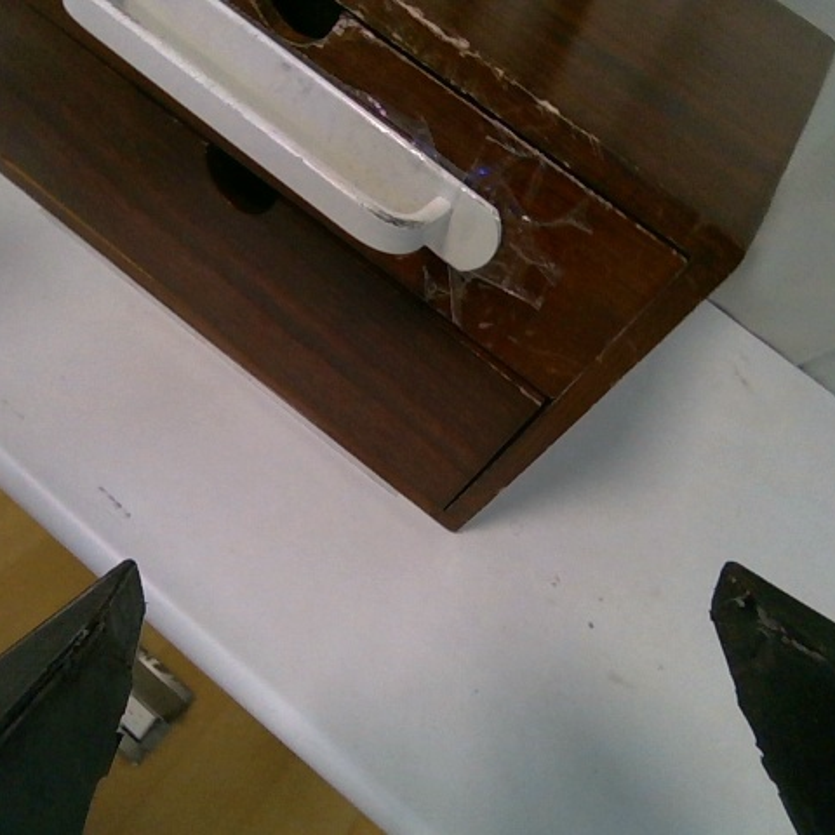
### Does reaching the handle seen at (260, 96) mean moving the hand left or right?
left

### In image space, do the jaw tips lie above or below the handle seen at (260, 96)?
below

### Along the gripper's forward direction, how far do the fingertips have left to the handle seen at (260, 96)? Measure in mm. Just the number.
209

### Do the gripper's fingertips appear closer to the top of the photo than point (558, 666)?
yes

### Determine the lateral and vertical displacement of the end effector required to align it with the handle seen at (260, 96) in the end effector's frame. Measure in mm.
45 left; 47 up

